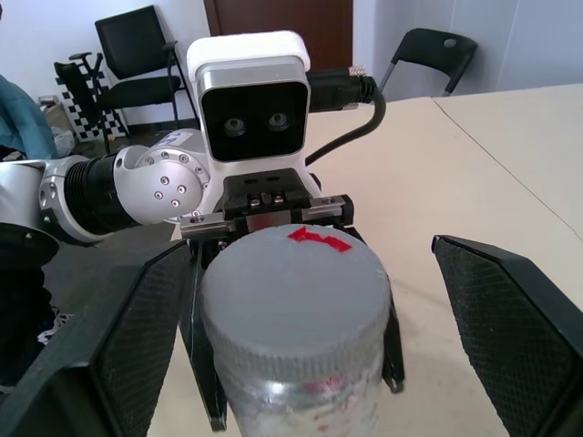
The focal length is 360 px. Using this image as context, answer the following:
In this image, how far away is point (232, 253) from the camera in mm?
98

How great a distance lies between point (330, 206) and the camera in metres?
0.155

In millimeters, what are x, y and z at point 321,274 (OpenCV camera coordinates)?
(9, 14, 89)

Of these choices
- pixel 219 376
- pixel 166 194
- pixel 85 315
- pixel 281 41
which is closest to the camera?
pixel 85 315

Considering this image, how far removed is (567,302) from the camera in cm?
6.3

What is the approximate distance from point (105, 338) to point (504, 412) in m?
0.077

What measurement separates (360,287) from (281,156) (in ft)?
0.300

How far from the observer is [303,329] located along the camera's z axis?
75 millimetres

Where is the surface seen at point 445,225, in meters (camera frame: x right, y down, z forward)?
(0.150, 0.006, 0.336)

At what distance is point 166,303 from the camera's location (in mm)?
81

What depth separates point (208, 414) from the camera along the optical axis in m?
0.095

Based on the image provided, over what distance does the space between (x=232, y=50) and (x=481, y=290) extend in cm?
11.4

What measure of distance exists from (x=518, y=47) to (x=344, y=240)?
1.065 m

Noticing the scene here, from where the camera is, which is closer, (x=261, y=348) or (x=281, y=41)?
(x=261, y=348)

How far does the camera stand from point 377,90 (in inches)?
6.09

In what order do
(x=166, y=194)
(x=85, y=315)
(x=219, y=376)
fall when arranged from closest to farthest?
(x=85, y=315) < (x=219, y=376) < (x=166, y=194)

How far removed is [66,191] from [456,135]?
46.5 centimetres

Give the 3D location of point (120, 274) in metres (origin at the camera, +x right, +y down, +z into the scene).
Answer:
(-0.033, 0.011, 0.071)

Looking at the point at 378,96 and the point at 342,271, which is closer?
the point at 342,271

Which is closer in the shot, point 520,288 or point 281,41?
point 520,288

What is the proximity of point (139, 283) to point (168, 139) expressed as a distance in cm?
19.4

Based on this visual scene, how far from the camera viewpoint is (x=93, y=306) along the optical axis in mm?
63

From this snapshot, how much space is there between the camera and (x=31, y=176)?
24.7cm
